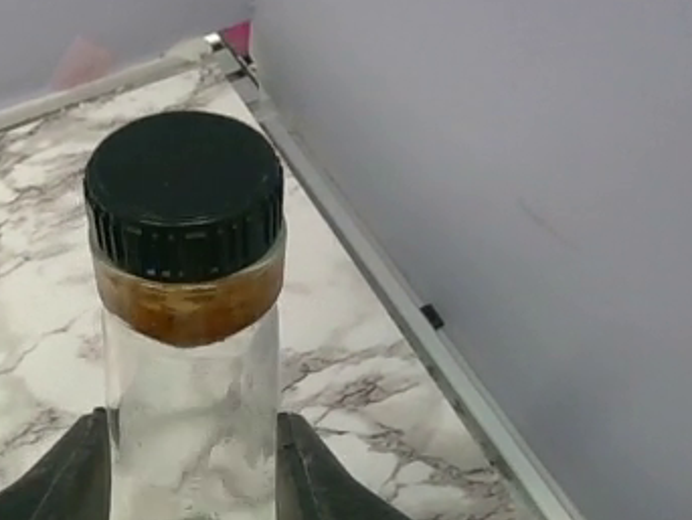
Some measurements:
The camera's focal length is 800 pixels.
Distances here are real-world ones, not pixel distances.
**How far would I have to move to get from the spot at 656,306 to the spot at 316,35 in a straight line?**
About 252 mm

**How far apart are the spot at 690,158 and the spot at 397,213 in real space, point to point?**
About 197 mm

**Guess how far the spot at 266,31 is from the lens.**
About 526 mm

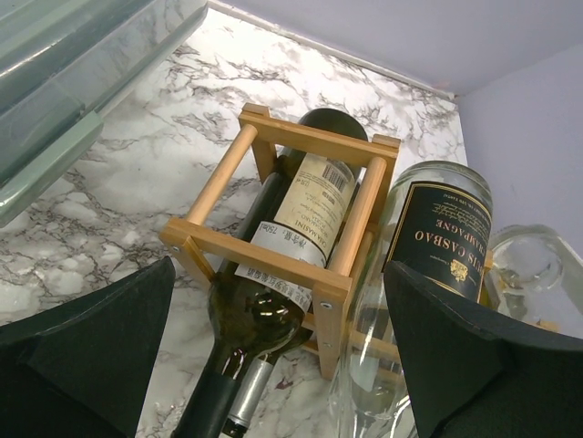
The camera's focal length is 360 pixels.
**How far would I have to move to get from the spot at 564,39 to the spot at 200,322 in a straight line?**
About 837 mm

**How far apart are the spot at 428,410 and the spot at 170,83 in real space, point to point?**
About 427 mm

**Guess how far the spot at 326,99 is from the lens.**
About 580 mm

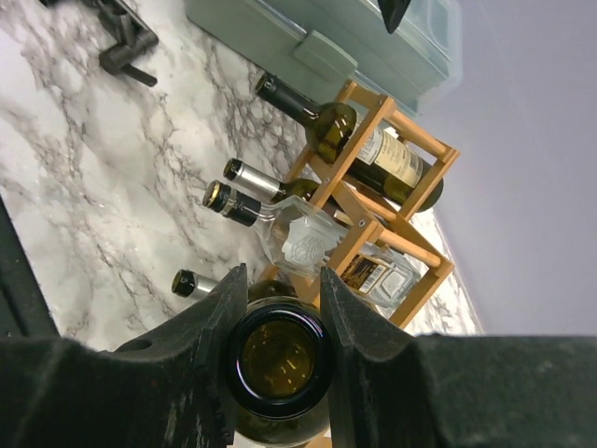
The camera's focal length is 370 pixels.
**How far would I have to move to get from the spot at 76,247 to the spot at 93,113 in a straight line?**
About 170 mm

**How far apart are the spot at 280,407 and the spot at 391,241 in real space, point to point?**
About 276 mm

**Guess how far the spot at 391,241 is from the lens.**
About 353 mm

